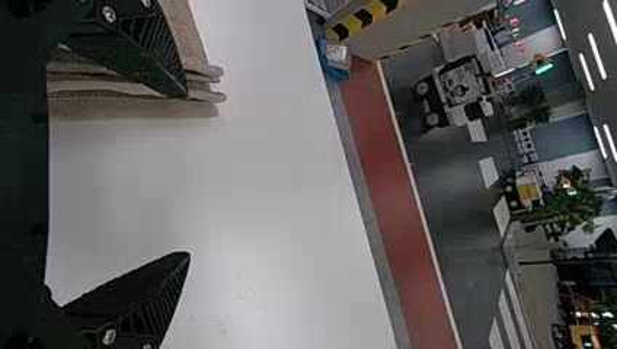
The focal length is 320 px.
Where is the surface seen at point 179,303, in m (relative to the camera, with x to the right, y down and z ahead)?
(-0.099, 0.096, 0.232)

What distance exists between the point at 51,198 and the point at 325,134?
1.032 feet

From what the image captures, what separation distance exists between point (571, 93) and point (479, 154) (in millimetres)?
7903

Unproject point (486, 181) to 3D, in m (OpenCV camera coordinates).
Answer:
(3.397, 0.154, 6.154)

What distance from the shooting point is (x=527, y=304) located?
5888 millimetres

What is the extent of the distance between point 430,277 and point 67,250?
292.2cm

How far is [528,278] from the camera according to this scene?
21.962 feet

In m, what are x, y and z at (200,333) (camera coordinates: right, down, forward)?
(-0.086, 0.122, 0.239)

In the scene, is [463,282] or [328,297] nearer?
[328,297]

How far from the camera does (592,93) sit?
30.740 feet

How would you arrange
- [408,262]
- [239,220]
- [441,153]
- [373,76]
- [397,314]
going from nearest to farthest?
1. [239,220]
2. [397,314]
3. [408,262]
4. [373,76]
5. [441,153]

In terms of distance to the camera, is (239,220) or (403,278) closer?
(239,220)

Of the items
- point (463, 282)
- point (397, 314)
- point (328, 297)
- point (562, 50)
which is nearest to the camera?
point (328, 297)

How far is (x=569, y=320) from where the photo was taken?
8.79m

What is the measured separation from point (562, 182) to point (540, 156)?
4.23 m

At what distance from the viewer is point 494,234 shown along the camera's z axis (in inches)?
213.36

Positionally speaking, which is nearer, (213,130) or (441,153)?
(213,130)

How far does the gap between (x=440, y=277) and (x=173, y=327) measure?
3.09 meters

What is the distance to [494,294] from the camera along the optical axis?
14.266ft

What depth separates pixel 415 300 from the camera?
238.9cm

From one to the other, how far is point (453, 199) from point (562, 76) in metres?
10.52

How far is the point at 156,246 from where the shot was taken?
23.2cm

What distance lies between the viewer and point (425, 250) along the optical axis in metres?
2.80
